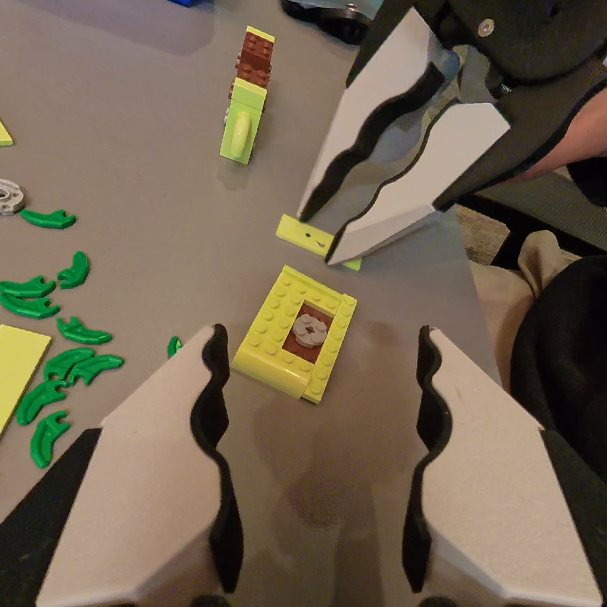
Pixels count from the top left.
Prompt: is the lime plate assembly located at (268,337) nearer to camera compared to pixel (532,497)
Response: no

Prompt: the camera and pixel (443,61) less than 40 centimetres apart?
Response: yes

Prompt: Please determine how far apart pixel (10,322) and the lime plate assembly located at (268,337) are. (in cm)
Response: Approximately 9.5 centimetres.

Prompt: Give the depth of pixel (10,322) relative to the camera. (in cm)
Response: I'd estimate 16.8 centimetres.

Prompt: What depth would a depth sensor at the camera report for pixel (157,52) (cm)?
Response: Pixel (157,52) sits about 30.9 centimetres away.

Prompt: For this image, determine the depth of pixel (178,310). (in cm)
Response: Pixel (178,310) sits about 19.5 centimetres away.

